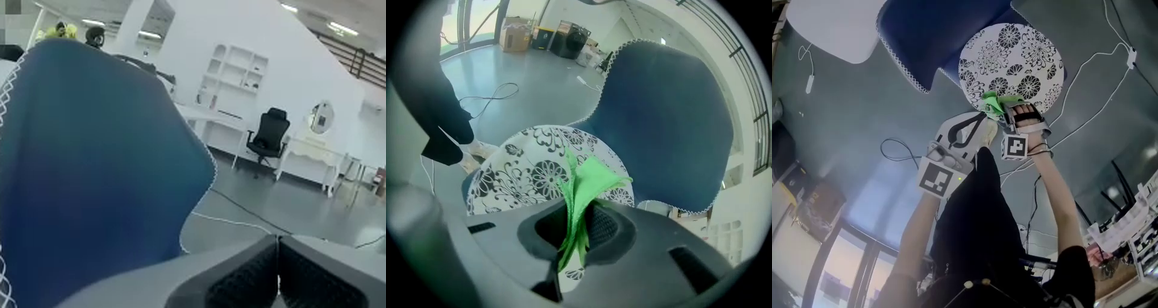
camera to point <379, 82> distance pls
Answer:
11.1 feet
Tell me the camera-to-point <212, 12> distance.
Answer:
10.5 feet
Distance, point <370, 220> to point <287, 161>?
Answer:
5.5 feet
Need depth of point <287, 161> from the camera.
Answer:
10.3 feet
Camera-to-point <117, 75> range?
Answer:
0.9 feet
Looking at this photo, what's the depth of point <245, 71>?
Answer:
10.1 feet
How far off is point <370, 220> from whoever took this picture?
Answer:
6.6 feet
